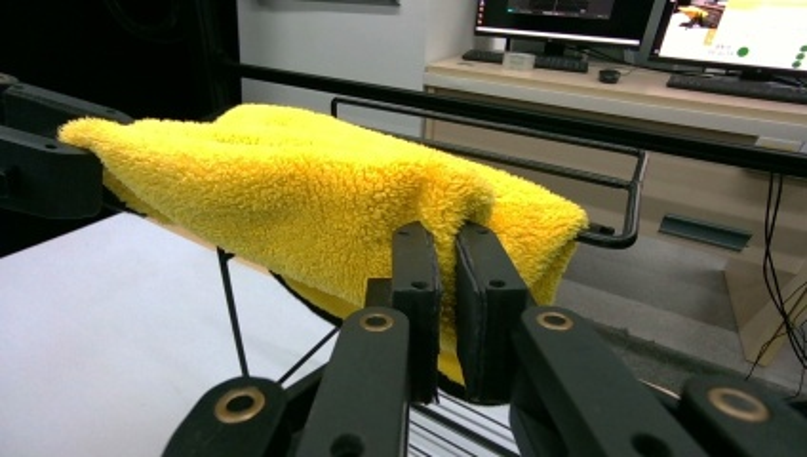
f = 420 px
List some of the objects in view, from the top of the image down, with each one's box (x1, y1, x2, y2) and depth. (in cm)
1. computer monitor: [651, 0, 807, 80], 121.2 cm
2. black keyboard: [463, 50, 588, 72], 144.7 cm
3. black computer mouse: [600, 69, 620, 84], 123.2 cm
4. black keyboard: [666, 74, 807, 105], 115.8 cm

